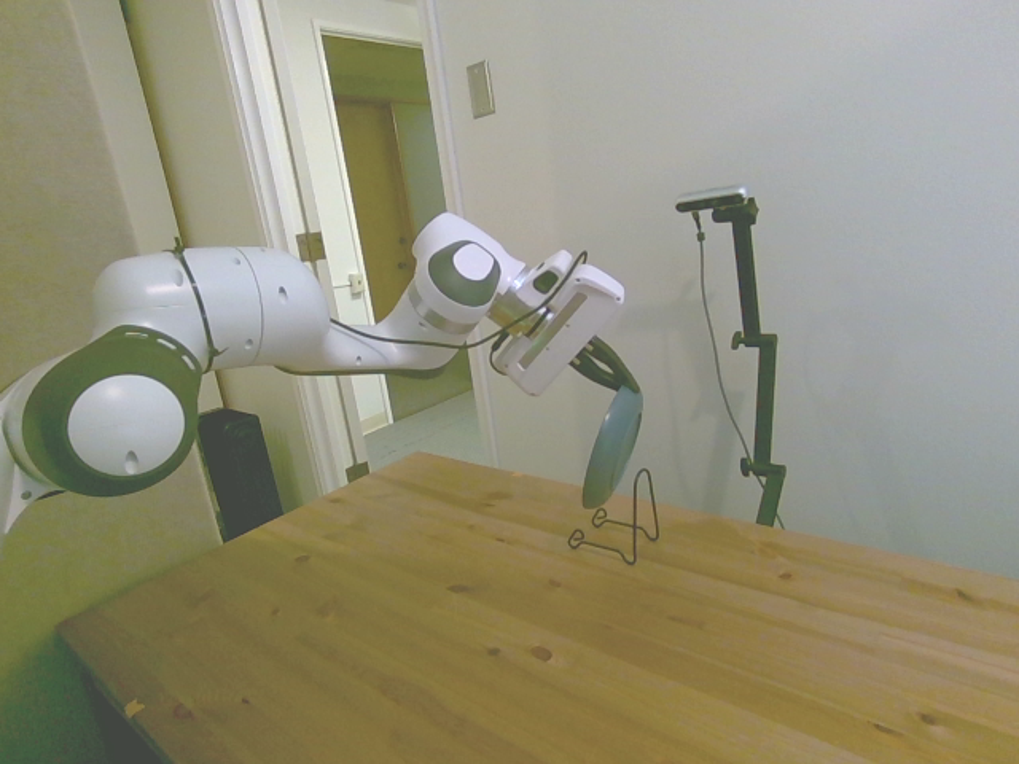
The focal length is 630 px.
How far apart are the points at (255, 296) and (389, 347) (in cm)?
23.8
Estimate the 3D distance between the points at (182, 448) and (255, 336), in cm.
12.8
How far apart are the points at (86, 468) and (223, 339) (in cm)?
15.4
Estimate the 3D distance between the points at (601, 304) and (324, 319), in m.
0.35
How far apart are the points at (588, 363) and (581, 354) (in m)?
0.02
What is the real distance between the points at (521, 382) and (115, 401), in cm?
53.8
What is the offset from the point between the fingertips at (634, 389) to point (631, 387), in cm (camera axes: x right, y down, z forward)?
-0.7, -0.2, -1.2
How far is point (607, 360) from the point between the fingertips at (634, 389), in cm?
6.0
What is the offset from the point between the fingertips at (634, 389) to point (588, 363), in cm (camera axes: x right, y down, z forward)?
-6.5, -3.4, -1.3
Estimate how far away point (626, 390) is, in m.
0.85
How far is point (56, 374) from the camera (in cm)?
41.0
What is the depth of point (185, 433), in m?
0.45
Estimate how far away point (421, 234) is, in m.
0.78
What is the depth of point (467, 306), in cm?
71.3
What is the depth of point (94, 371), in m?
0.41
